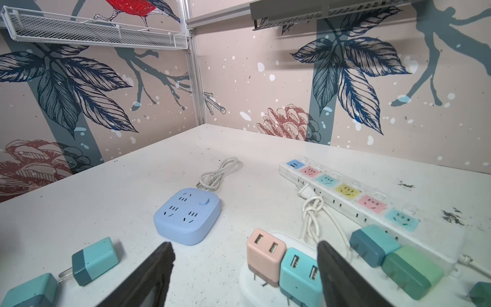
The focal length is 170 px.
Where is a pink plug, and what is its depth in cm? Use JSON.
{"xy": [265, 255], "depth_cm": 17.8}
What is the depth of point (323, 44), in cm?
54.4
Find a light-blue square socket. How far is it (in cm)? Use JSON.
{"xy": [187, 215], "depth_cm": 29.5}
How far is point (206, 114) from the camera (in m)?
0.926
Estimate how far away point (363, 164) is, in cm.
46.9
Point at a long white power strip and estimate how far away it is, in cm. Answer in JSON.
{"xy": [345, 191], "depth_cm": 32.8}
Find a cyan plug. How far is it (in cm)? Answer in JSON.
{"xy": [297, 271], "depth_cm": 16.2}
